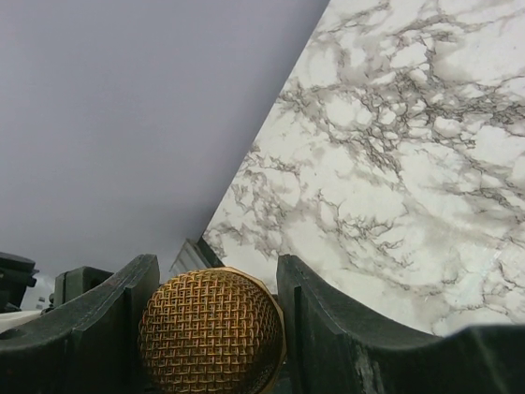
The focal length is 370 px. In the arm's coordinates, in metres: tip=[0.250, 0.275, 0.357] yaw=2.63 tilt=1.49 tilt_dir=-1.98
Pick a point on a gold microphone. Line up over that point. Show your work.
Gold microphone: at (211, 339)
Where the gripper would land: (509, 362)
Offset right in the picture ≈ 0.018 m, ignoring height (the point only appears left of the landing spot because of the viewpoint)
Offset up in the picture ≈ -0.036 m, ignoring height (the point only appears above the landing spot because of the viewpoint)
Picture right, in the arm's axes = (cos(yaw), sin(yaw)) = (cos(2.63), sin(2.63)) = (-0.872, 0.490)
Picture up, in the arm's axes = (-sin(yaw), cos(yaw)) = (-0.490, -0.872)
Move = offset right × picture right + offset up × picture up = 0.018 × (-0.872, 0.490) + (-0.036) × (-0.490, -0.872) = (0.002, 0.040) m
Goal = tip + move = (0.250, 0.275) + (0.002, 0.040) = (0.252, 0.315) m
Distance to move = √(0.002² + 0.040²) = 0.040 m
Lined up to begin with (within 0.02 m)? 0.040 ≥ 0.02, so no
